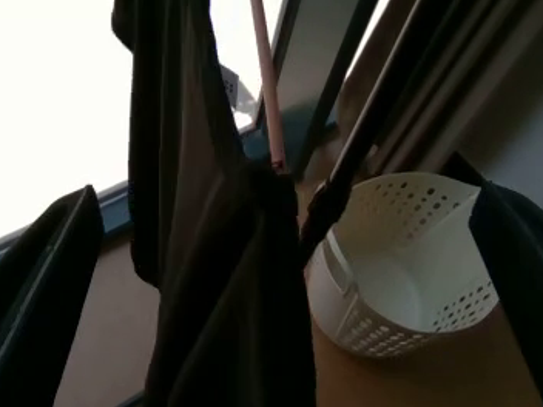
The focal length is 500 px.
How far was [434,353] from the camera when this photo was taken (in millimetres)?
1273

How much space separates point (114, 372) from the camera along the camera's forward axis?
109.5 centimetres

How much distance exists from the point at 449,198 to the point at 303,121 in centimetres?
40.7

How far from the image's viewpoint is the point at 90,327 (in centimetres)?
113.9

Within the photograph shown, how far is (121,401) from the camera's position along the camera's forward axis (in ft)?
3.49

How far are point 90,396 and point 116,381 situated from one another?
63 mm

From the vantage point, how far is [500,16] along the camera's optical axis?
40.70 inches

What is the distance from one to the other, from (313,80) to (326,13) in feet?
0.57

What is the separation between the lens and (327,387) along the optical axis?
1.17 meters

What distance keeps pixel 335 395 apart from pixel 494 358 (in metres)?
0.45

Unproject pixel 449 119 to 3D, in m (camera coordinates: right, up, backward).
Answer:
(0.449, 0.212, -1.283)

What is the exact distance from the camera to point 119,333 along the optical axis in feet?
3.75

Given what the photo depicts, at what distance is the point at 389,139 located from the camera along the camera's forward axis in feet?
4.62

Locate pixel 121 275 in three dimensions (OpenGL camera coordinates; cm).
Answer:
(-37.6, -17.9, -122.3)

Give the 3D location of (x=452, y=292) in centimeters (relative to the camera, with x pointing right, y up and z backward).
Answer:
(43.3, -21.3, -120.1)

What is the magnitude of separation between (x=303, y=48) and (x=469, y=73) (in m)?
0.39

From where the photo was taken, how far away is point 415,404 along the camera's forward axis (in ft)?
3.90
